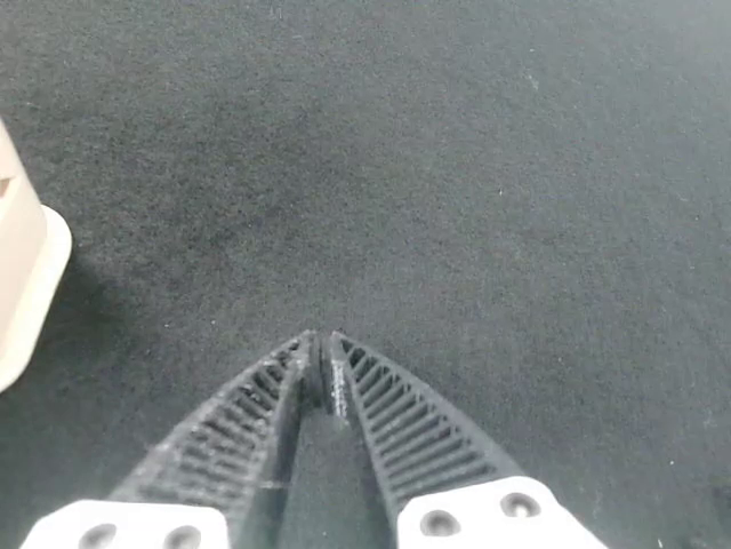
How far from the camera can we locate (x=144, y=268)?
171 millimetres

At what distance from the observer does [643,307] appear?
0.22m

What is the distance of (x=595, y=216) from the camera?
0.23 metres

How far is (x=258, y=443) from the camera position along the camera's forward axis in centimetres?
9.3

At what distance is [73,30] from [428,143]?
0.15 m

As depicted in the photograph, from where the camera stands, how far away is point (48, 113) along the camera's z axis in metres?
0.19

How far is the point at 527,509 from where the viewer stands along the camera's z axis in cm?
7.9

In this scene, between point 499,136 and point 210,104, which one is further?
point 499,136

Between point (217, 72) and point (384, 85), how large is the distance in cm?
7.2

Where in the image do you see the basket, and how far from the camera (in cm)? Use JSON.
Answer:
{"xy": [22, 276], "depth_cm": 14.9}

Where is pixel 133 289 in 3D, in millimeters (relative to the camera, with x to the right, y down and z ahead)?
(-73, 7, 167)

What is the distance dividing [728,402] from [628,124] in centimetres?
13.9

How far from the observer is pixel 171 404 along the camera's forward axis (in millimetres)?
156

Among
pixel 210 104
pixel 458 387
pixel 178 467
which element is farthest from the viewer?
pixel 210 104

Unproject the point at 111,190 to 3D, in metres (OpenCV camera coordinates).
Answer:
(-0.086, -0.026, 0.180)

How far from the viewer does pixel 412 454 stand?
0.09 m

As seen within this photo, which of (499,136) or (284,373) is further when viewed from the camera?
(499,136)

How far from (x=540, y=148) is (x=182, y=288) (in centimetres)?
17.1
